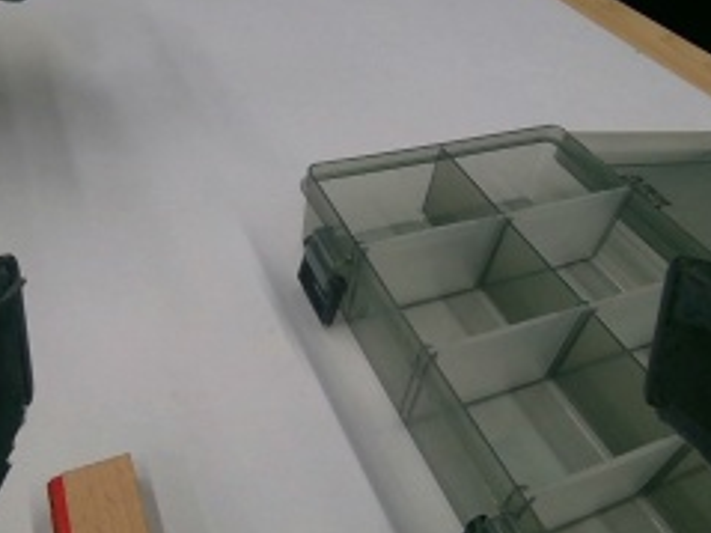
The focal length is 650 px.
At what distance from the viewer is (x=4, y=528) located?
7.23 inches

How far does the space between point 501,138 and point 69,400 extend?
21.1cm

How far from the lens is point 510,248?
258mm

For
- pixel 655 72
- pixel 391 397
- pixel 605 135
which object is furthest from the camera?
pixel 655 72

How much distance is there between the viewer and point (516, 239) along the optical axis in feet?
0.834

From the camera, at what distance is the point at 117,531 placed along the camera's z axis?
17.5cm

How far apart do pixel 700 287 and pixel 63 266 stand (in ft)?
0.780

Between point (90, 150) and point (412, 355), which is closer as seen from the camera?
point (412, 355)

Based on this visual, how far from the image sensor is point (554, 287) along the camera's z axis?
0.242m

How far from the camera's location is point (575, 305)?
233mm

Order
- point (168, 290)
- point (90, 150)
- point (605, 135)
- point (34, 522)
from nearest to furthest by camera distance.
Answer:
point (34, 522) → point (168, 290) → point (90, 150) → point (605, 135)

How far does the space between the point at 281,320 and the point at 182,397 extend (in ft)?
0.167

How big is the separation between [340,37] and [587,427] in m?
0.305

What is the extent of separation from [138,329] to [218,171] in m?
0.104

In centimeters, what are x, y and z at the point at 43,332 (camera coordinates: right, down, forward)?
(-11.7, 2.5, 23.3)

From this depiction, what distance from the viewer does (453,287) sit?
275 mm

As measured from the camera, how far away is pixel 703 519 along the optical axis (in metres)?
0.205

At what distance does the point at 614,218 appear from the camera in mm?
291

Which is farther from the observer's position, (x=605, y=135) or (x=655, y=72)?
(x=655, y=72)

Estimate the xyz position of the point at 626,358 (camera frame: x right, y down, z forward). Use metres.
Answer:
(0.085, 0.029, 0.218)

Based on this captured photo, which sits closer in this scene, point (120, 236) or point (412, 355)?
point (412, 355)

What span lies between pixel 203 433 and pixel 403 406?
0.069m

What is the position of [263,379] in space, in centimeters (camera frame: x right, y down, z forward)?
(-3.4, 4.1, 23.6)
